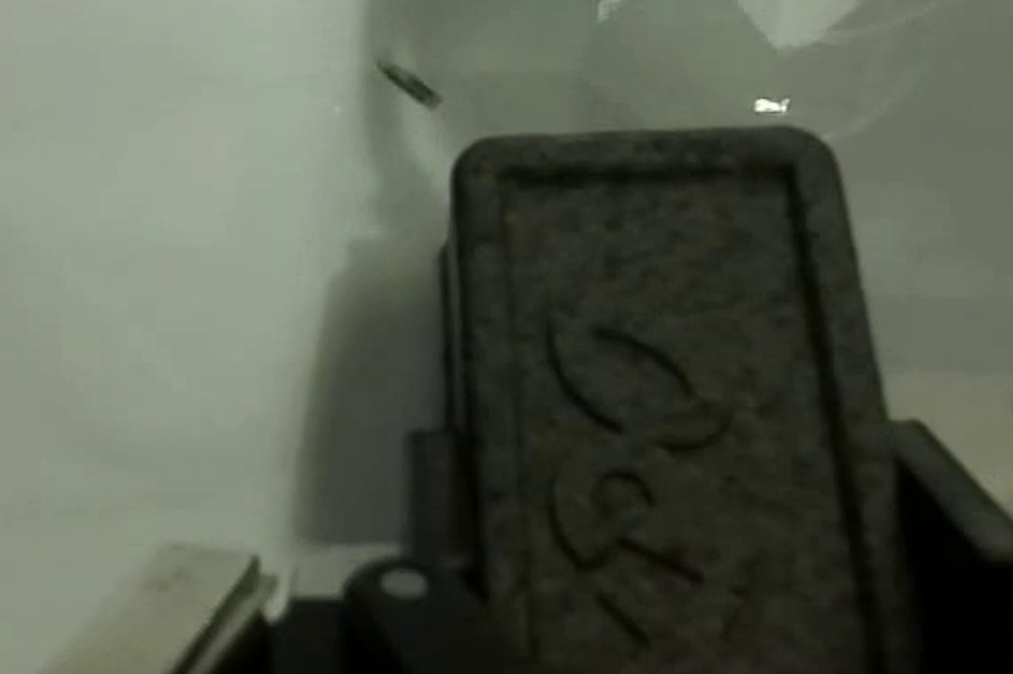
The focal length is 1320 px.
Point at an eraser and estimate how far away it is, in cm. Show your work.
Pixel: (673, 325)
Edge pixels: (457, 508), (889, 429)
Span in pixels = √((889 − 457)² + (508 − 429)²) = 439 px
Actual span ≈ 5.1 cm
Depth = focal length × actual span / span in pixels = 1320 × 5.1 / 439 = 15.3 cm
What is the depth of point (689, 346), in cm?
15.7
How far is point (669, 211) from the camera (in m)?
0.167
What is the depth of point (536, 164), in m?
0.168
